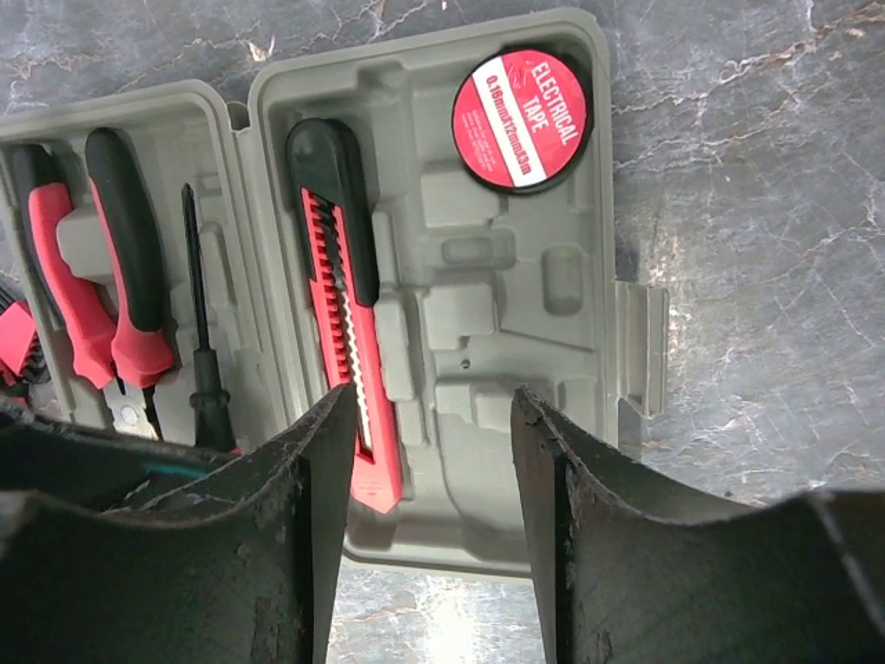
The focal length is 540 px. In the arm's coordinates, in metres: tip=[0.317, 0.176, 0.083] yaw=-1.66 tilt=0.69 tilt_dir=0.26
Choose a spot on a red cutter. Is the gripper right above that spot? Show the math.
Red cutter: at (338, 291)
Where the gripper would land: (475, 344)
Error right in the picture: about -0.055 m
Error up in the picture: about 0.018 m
Picture right, in the arm's axes = (cos(yaw), sin(yaw)) = (cos(-1.66), sin(-1.66)) = (-0.089, -0.996)
Picture up, in the arm's axes = (-sin(yaw), cos(yaw)) = (0.996, -0.089)
Move = error right * picture right + error up * picture up = -0.055 * (-0.089, -0.996) + 0.018 * (0.996, -0.089) = (0.023, 0.053) m
Target = tip + move = (0.317, 0.176) + (0.023, 0.053) = (0.340, 0.229) m
Distance to move = sqrt(0.023^2 + 0.053^2) = 0.058 m
Lined up (within 0.02 m)? 0.058 >= 0.02, so no
